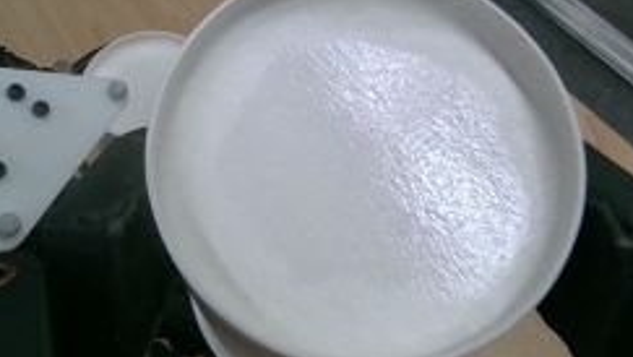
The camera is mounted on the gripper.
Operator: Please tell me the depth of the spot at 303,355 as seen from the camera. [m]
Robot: 0.066 metres
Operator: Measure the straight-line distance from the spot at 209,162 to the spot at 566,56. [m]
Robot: 1.263 metres
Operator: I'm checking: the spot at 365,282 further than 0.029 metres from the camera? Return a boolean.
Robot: True
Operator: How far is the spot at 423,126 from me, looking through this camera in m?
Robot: 0.077 metres
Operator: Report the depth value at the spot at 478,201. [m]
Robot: 0.074 metres
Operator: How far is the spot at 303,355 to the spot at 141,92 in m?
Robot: 0.188 metres
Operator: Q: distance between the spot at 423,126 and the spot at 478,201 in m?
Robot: 0.012 metres
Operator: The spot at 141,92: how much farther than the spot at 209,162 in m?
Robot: 0.157 metres
